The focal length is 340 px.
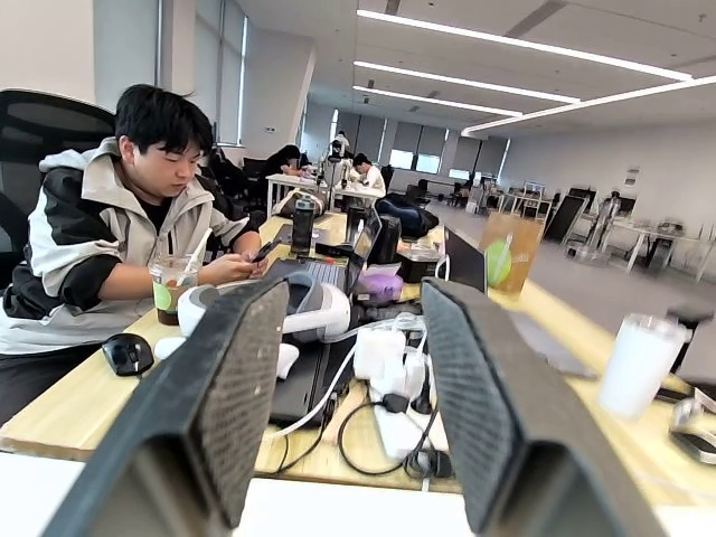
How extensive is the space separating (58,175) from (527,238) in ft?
4.352

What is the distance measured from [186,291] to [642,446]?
81.2 cm

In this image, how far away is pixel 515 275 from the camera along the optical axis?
3.950 ft

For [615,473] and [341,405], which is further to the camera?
[341,405]

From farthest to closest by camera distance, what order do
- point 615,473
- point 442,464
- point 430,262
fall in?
point 430,262, point 442,464, point 615,473

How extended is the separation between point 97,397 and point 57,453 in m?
0.097

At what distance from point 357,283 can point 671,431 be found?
69.4 cm

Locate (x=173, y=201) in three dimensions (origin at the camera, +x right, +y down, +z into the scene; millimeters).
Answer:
(-492, -203, 926)

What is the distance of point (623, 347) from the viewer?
23.77 inches

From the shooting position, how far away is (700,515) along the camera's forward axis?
0.421 meters

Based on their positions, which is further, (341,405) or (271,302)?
(341,405)

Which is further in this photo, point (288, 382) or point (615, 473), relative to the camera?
point (288, 382)

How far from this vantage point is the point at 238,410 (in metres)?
0.067

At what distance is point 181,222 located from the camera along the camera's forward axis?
3.143ft

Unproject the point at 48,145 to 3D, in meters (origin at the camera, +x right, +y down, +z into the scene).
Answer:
(-0.841, -0.358, 0.924)

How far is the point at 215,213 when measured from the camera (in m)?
1.060

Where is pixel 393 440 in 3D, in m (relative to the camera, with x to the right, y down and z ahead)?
(0.051, 0.221, 0.458)

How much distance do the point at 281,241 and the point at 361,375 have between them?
99.7 centimetres

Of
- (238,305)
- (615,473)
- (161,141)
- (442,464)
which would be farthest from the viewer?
(161,141)

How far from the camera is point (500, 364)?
0.059 meters

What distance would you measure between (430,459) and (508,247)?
3.019ft

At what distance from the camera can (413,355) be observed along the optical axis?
1.753 ft

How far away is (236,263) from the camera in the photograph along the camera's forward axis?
0.867 metres
